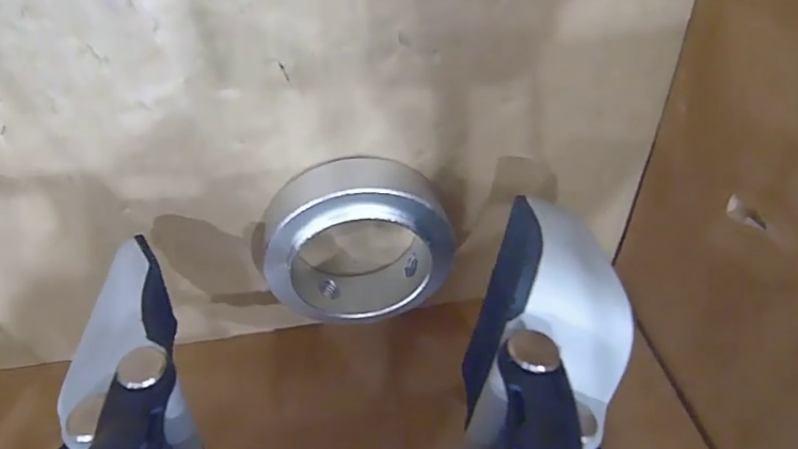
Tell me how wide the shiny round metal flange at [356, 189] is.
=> 4.8 cm
